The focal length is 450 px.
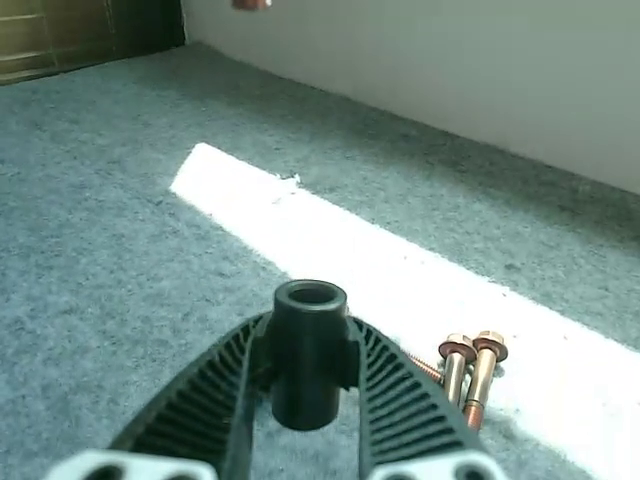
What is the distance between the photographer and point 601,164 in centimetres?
41.4

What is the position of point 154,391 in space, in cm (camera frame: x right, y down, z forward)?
(-9.0, 7.7, 23.2)

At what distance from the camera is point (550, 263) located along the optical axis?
32.5 centimetres

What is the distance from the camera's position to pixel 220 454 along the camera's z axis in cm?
8.0

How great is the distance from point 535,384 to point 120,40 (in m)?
0.672

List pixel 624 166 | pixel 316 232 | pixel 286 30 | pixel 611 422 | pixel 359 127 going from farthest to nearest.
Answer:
pixel 286 30
pixel 359 127
pixel 624 166
pixel 316 232
pixel 611 422

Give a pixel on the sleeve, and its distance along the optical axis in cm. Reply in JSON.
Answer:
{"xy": [308, 352], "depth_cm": 11.2}

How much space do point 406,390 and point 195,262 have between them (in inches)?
9.57

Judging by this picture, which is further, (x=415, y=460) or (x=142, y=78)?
(x=142, y=78)

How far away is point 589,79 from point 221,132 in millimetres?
348

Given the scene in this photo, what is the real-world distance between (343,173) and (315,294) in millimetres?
303

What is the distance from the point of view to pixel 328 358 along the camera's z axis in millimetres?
114

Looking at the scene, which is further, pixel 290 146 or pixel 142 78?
pixel 142 78

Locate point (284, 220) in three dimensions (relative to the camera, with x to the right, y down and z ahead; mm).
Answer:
(-37, -16, 354)

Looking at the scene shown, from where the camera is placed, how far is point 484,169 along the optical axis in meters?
0.431

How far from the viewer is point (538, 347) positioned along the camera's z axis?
264mm

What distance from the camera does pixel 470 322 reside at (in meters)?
0.277

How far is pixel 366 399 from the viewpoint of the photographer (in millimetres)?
92
